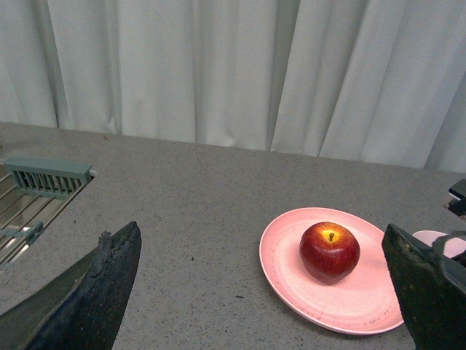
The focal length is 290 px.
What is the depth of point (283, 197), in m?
0.602
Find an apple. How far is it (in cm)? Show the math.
Position in the image: (329, 248)
Endpoints: (306, 229), (349, 272)
Size in pixels = √((349 − 306)² + (272 − 229)²) = 61 px
Actual size ≈ 8.0 cm
Depth = focal length × actual size / size in pixels = 290 × 8.0 / 61 = 38.0 cm
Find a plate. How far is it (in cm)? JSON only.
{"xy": [358, 305], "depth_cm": 39.4}
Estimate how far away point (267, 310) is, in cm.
38.5
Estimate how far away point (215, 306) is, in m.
0.386
